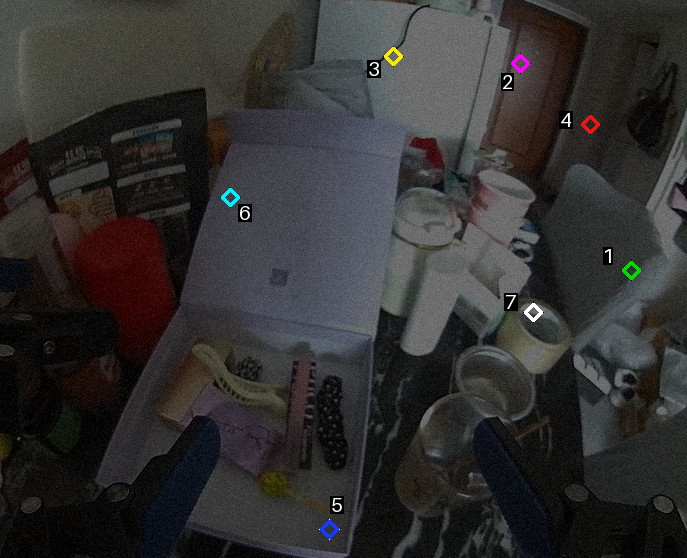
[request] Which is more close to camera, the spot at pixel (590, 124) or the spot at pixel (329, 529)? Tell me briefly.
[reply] The spot at pixel (329, 529) is closer.
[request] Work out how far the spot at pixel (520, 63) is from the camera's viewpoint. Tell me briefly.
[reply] About 2737 mm.
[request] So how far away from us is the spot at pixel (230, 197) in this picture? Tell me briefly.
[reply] Around 400 mm.
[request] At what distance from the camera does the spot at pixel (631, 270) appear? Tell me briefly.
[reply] 397 mm or so.
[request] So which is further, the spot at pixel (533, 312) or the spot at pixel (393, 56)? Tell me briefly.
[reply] The spot at pixel (393, 56) is further away.
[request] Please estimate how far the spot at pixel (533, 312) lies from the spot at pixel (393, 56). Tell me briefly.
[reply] Roughly 738 mm.
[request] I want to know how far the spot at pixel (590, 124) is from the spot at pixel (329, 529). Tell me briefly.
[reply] They're about 3437 mm apart.
